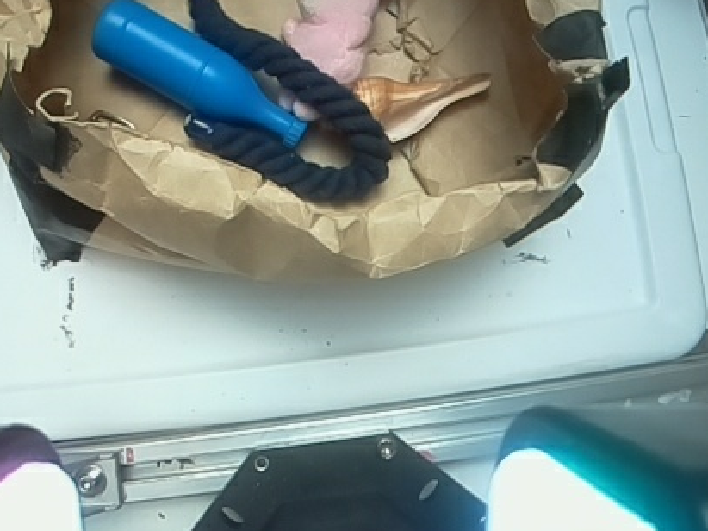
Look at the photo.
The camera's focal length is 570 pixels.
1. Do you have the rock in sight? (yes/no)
no
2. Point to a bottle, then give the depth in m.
(181, 64), 0.259 m
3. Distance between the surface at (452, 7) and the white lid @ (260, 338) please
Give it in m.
0.201
